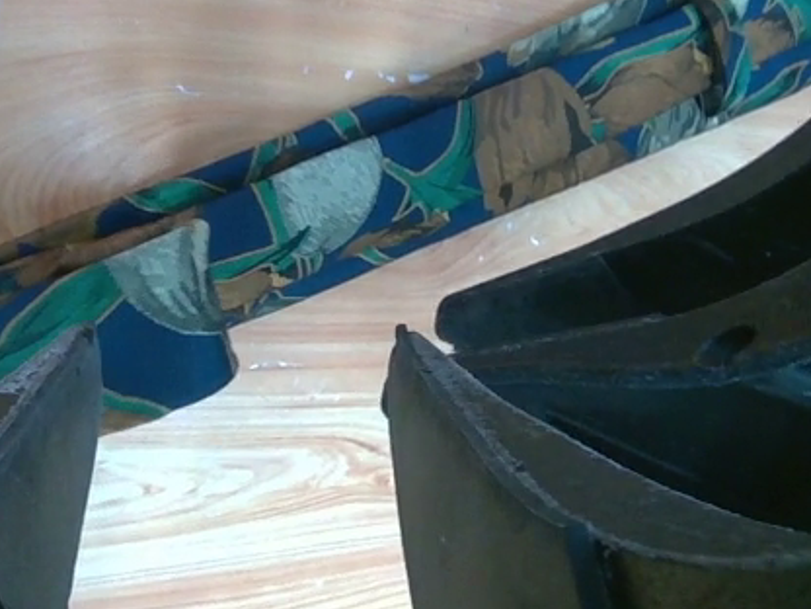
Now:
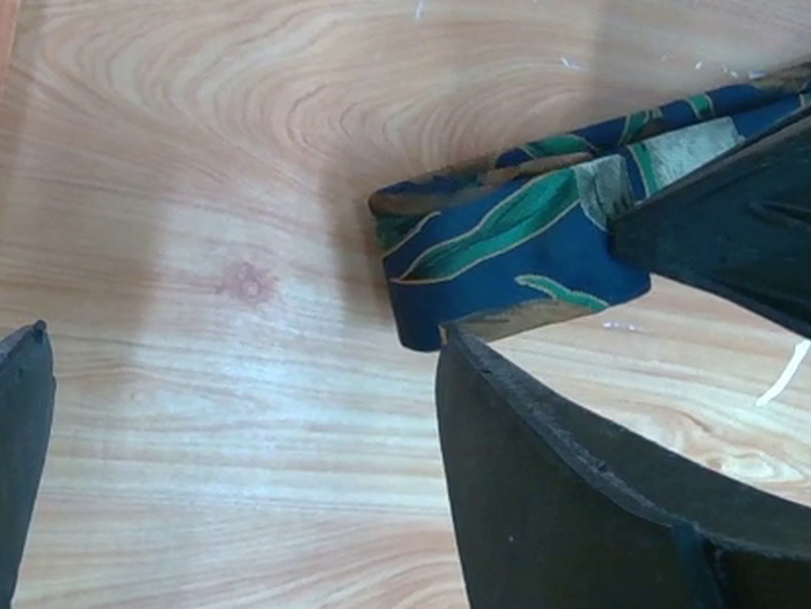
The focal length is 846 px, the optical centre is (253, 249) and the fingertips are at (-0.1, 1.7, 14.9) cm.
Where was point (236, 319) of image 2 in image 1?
out of view
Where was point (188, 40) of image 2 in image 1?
out of view
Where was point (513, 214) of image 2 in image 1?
[38, 324]
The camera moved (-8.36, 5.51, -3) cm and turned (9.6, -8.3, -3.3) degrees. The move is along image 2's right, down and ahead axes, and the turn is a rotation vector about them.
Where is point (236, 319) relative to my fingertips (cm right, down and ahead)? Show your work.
In image 1: out of view, so can't triangulate
Depth ~ 24.0 cm
Right of the camera = (x - centre x) * depth / focal length = (236 - 253) * 24.0 / 846 = -0.5 cm
Down from the camera = (y - centre y) * depth / focal length = (319 - 249) * 24.0 / 846 = 2.0 cm
Offset = (right, down, depth) - fingertips = (-0.5, 2.0, 24.0) - (-0.1, 1.7, 14.9) = (-0.4, 0.3, 9.1) cm
Would closing now pinch that exact spot? no
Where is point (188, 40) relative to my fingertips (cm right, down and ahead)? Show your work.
In image 1: out of view, so can't triangulate
Depth ~ 23.2 cm
Right of the camera = (x - centre x) * depth / focal length = (188 - 253) * 23.2 / 846 = -1.8 cm
Down from the camera = (y - centre y) * depth / focal length = (40 - 249) * 23.2 / 846 = -5.7 cm
Offset = (right, down, depth) - fingertips = (-1.8, -5.7, 23.2) - (-0.1, 1.7, 14.9) = (-1.7, -7.4, 8.3) cm
Would closing now pinch that exact spot? no
